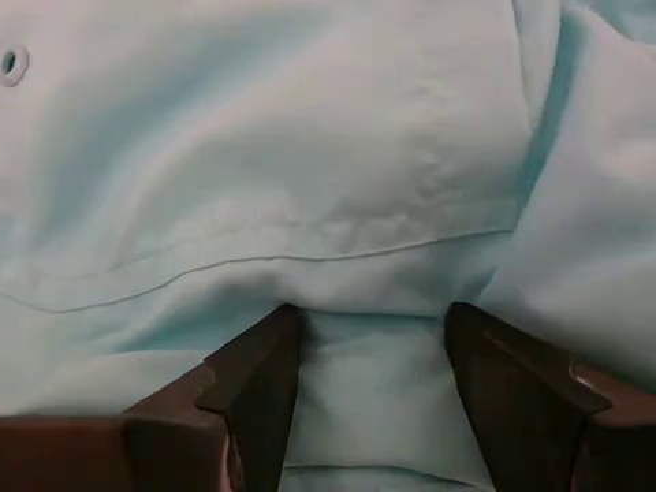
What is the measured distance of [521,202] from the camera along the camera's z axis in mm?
107

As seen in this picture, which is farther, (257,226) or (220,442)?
(257,226)

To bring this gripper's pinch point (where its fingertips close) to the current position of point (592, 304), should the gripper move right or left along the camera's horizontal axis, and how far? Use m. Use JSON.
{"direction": "right", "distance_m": 0.046}

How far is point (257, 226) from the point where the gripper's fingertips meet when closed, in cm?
3.9

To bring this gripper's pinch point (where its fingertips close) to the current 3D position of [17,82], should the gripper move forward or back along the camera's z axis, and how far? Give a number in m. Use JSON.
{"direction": "forward", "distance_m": 0.030}

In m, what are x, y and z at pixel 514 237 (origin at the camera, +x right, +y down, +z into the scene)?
(0.044, -0.002, 0.103)

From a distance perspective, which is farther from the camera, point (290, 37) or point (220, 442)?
point (290, 37)

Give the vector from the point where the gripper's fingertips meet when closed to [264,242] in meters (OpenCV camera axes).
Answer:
(-0.027, -0.021, 0.002)

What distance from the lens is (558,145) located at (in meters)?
0.103

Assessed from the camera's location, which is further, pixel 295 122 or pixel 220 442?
pixel 295 122

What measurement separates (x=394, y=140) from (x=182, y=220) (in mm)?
60

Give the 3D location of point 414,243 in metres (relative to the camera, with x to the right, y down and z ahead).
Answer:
(0.021, 0.000, 0.106)

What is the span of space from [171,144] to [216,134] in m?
0.015

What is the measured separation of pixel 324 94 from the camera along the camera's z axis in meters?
0.113

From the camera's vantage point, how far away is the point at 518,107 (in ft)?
0.343

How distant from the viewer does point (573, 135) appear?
0.335 feet

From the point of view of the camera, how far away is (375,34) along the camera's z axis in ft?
0.382

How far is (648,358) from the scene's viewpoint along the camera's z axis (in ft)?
0.302

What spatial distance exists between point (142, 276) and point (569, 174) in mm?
108

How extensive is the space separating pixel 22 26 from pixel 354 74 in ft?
0.379

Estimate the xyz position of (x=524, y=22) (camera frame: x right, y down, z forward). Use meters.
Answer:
(0.049, -0.056, 0.110)

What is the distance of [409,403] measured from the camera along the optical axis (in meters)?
0.103

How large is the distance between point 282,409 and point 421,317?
41mm

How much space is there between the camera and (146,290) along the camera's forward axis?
0.380ft

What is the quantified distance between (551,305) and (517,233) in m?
0.018
